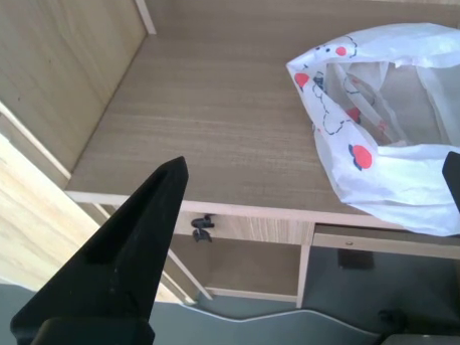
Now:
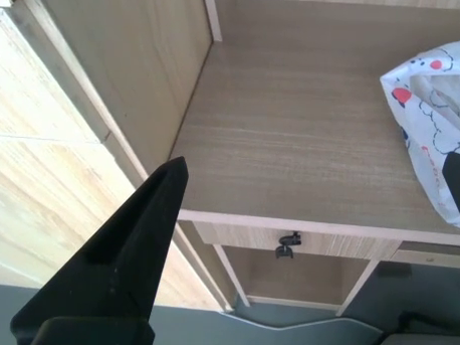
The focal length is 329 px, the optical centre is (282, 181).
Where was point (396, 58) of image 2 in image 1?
hidden
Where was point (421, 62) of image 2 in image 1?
[326, 49]
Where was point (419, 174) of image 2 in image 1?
[321, 156]
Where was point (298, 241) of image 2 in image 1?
[211, 224]
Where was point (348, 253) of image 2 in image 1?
[270, 238]
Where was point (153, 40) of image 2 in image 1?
[57, 29]
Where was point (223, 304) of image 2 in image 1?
[182, 296]
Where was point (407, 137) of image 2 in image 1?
[311, 121]
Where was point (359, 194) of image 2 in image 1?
[263, 176]
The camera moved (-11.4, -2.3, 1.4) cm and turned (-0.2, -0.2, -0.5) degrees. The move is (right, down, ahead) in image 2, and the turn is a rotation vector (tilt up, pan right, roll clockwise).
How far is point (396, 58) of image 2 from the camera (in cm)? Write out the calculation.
Same point in image 1: hidden, so can't triangulate
Estimated depth ≈ 53.7 cm
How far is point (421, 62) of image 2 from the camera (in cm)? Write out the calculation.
Same point in image 1: (326, 49)
Lens distortion: small
With the camera's turn undone = (326, 49) rotated by (0.2, 0.2, 0.5) degrees = (328, 48)
Shift in x = 328 − 421 = -93 px
Pixels from centre = 328 − 282 = 46 px
Depth = (focal length × move right − pixels from centre × move ahead) / shift = (329 × (-11.4) − 46 × 1.4) / (-93) = (-3750.6 − 64.4) / (-93) = -3815 / (-93) = 41.0 cm
